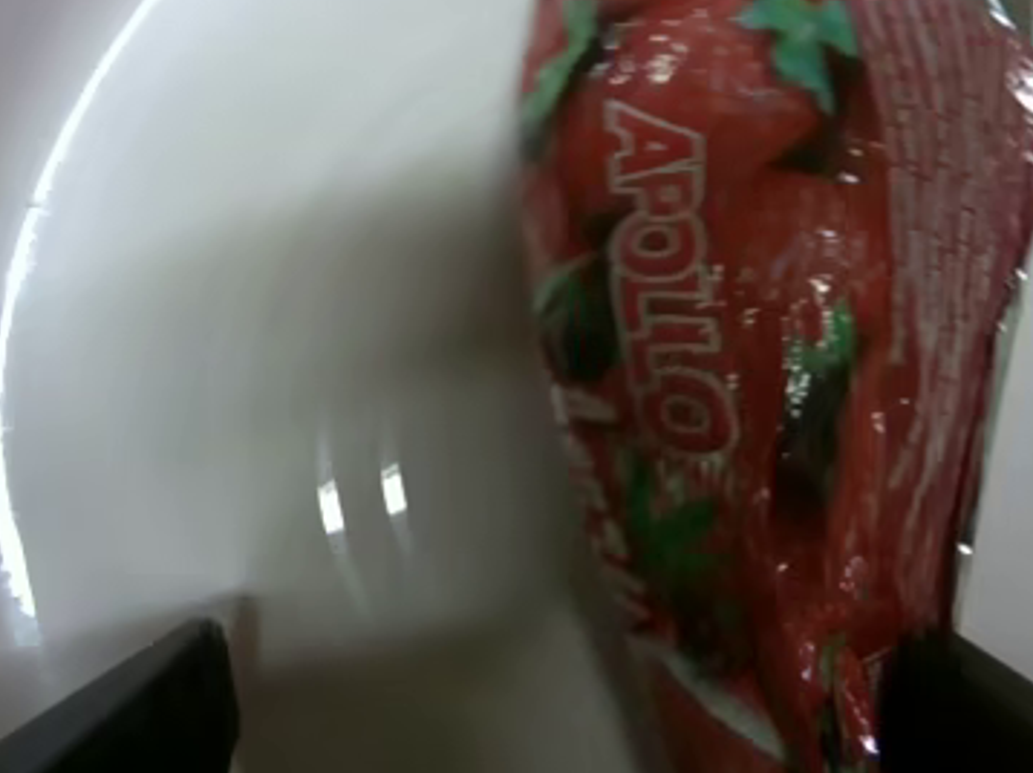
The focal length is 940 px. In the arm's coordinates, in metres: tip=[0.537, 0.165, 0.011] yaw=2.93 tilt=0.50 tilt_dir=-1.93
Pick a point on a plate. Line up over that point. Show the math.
Plate: pixel (128, 396)
Spot straight below the gripper: (554, 655)
Gap right in the picture ≈ -0.047 m
Gap up in the picture ≈ 0.028 m
Picture right, in the arm's axes = (cos(yaw), sin(yaw)) = (cos(2.93), sin(2.93)) = (-0.978, 0.210)
Picture up, in the arm's axes = (-sin(yaw), cos(yaw)) = (-0.210, -0.978)
Move = gap right * picture right + gap up * picture up = -0.047 * (-0.978, 0.210) + 0.028 * (-0.210, -0.978) = (0.040, -0.037) m
Goal = tip + move = (0.537, 0.165) + (0.040, -0.037) = (0.577, 0.128) m
Length of the move = sqrt(0.040^2 + (-0.037)^2) = 0.054 m
Already lined up (within 0.02 m)? 0.054 >= 0.02, so no
